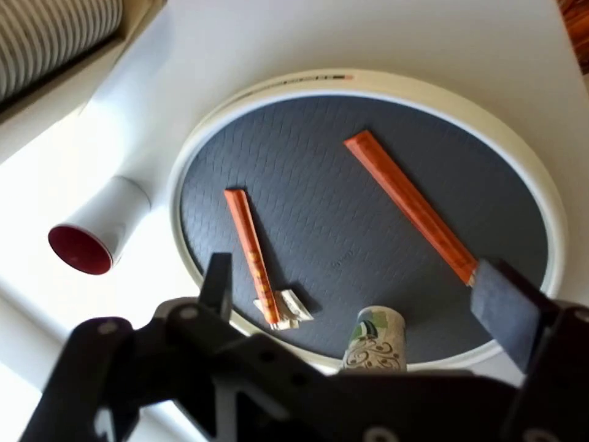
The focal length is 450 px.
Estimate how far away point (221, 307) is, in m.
0.128
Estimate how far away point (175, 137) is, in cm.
52.3
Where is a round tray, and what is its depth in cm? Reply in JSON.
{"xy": [350, 253], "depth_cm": 52.9}
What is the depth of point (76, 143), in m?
0.580
